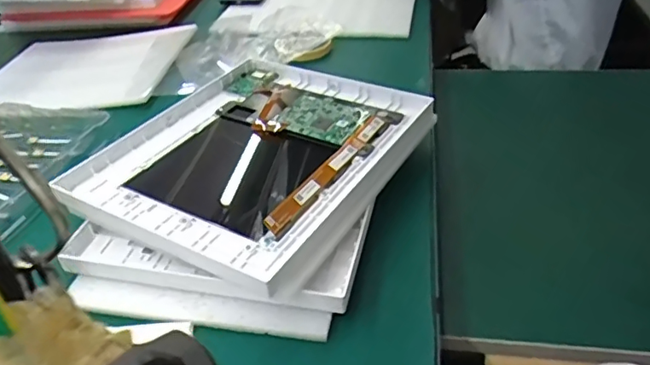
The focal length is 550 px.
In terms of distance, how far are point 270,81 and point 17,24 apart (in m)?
0.645

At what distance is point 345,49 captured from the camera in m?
0.844

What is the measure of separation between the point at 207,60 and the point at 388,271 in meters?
0.477

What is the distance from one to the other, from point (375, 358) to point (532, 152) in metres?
0.523

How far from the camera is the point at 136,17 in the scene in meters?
0.991

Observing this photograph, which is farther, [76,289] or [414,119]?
[414,119]

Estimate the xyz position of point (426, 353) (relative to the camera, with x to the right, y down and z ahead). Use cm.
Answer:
(7.5, 12.6, 40.7)

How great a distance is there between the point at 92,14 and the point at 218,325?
77.4cm

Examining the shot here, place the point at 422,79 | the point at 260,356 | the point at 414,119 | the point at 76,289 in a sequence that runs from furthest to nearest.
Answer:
the point at 422,79
the point at 414,119
the point at 76,289
the point at 260,356

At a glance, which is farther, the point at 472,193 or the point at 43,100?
the point at 472,193

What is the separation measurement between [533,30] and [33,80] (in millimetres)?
796

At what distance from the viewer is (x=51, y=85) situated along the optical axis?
831mm

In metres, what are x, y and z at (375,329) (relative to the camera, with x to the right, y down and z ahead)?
(0.039, 0.114, 0.426)

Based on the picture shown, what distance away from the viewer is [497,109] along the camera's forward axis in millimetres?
802

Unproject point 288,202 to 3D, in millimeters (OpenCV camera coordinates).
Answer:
(-31, 17, 478)

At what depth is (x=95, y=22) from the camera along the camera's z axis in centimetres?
101.1

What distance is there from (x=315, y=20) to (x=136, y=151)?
0.424m

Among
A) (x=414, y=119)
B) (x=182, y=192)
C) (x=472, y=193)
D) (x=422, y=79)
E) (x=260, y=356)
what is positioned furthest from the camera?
(x=182, y=192)

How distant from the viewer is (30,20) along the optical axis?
102.8 cm

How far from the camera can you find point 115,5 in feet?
3.166

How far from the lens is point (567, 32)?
874 millimetres

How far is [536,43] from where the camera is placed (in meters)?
0.905

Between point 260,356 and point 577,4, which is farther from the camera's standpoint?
point 577,4
